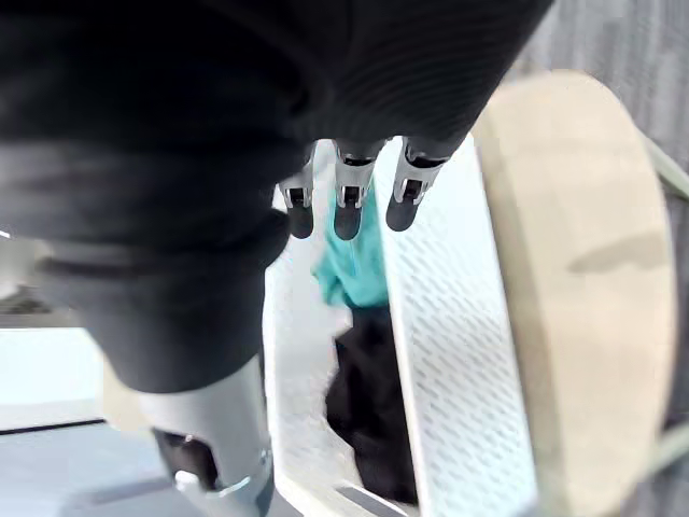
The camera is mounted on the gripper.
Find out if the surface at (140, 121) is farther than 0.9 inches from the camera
yes
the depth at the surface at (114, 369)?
That's 6.2 centimetres.
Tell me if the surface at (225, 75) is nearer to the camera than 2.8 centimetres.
no
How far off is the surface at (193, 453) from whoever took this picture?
Roughly 7.0 centimetres.
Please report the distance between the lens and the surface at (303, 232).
The camera is 15.9 centimetres from the surface at (303, 232).
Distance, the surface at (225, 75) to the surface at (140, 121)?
They're about 1.2 centimetres apart.
